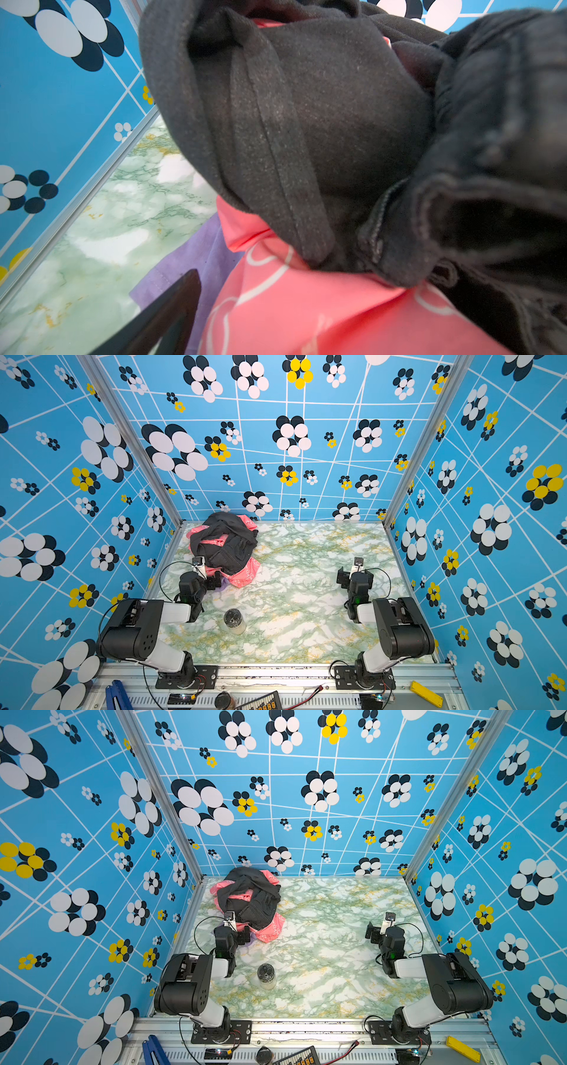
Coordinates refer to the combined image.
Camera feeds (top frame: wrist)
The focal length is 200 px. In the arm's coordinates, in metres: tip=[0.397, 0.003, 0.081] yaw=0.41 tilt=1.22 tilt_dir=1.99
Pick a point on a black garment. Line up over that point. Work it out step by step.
Black garment: pixel (322, 107)
Going straight down, the gripper lands at: (294, 311)
Error right in the picture ≈ 0.012 m
Error up in the picture ≈ 0.033 m
Picture right, in the arm's axes = (cos(yaw), sin(yaw)) = (cos(0.41), sin(0.41)) = (0.917, 0.399)
Picture up, in the arm's axes = (-sin(yaw), cos(yaw)) = (-0.399, 0.917)
Move = error right × picture right + error up × picture up = 0.012 × (0.917, 0.399) + 0.033 × (-0.399, 0.917) = (-0.002, 0.035) m
Target = tip + move = (0.397, 0.003) + (-0.002, 0.035) = (0.395, 0.038) m
Distance to move = √((-0.002)² + 0.035²) = 0.035 m
Already lined up (within 0.02 m)? 0.035 ≥ 0.02, so no
